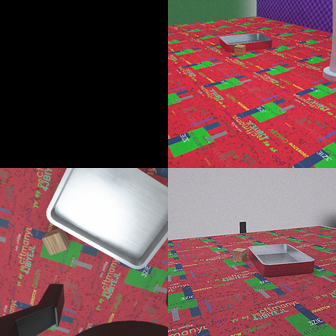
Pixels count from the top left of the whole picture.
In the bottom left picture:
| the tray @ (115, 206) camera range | 0.413 m |
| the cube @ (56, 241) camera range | 0.419 m |
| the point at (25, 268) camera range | 0.494 m |
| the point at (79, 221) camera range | 0.434 m |
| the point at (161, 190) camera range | 0.392 m |
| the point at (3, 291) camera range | 0.525 m |
